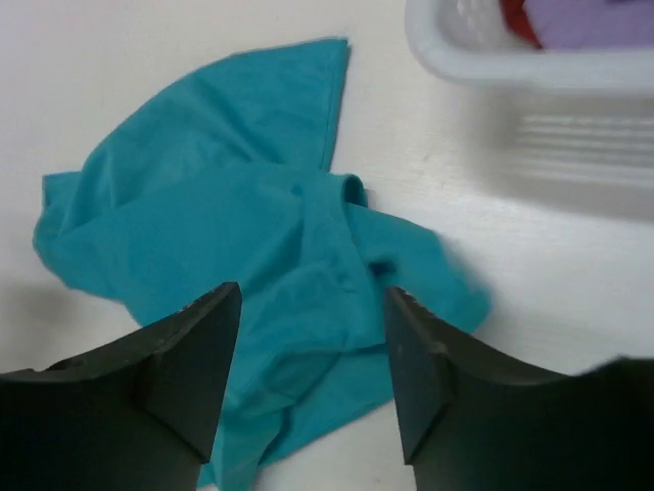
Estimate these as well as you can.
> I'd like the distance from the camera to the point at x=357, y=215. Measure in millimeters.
The point at x=357, y=215 sits about 276 mm away.
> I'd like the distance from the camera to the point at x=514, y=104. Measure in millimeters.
The point at x=514, y=104 sits about 253 mm away.
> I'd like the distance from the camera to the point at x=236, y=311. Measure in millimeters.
The point at x=236, y=311 sits about 151 mm away.
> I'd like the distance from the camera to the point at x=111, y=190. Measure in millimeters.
The point at x=111, y=190 sits about 417 mm away.
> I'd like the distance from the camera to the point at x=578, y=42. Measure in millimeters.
The point at x=578, y=42 sits about 237 mm away.
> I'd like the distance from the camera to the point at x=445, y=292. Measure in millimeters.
The point at x=445, y=292 sits about 249 mm away.
